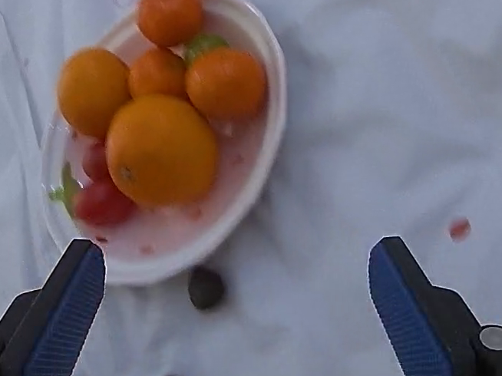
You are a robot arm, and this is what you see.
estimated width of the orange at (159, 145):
60 millimeters
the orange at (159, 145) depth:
243 millimeters
